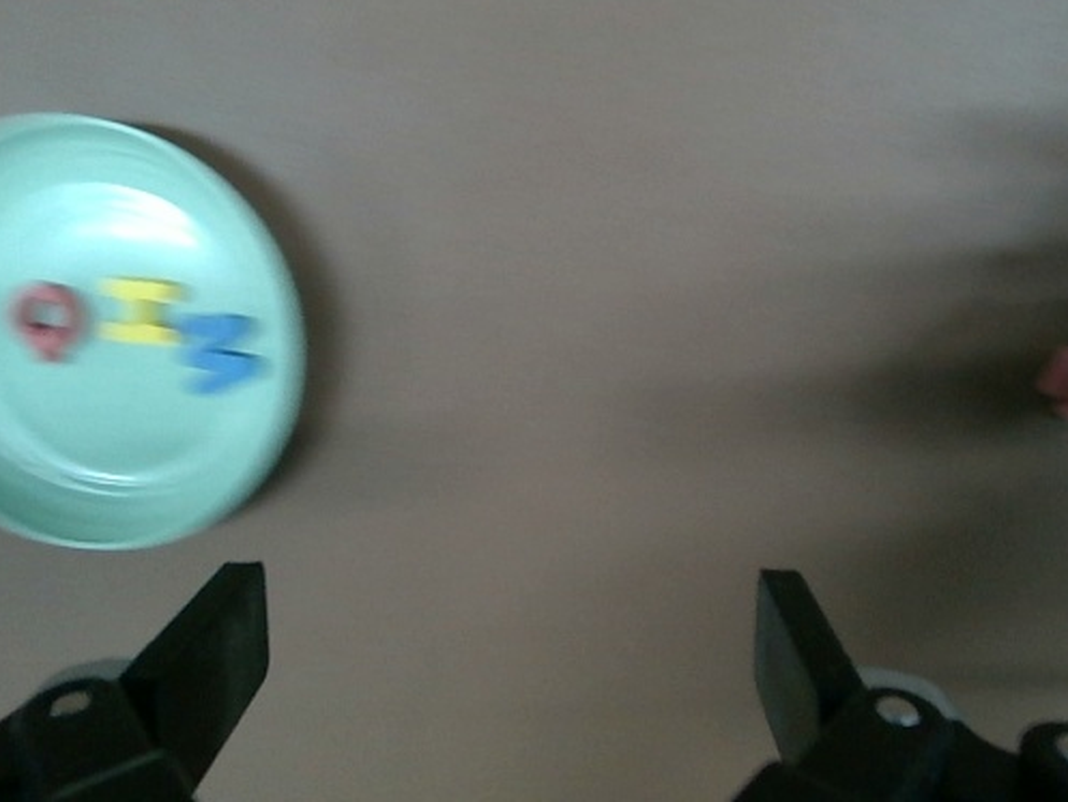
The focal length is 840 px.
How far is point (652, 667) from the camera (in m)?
0.413
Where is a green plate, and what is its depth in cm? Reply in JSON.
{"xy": [89, 317], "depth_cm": 39.3}
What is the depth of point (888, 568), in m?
0.401
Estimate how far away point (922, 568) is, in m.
0.401
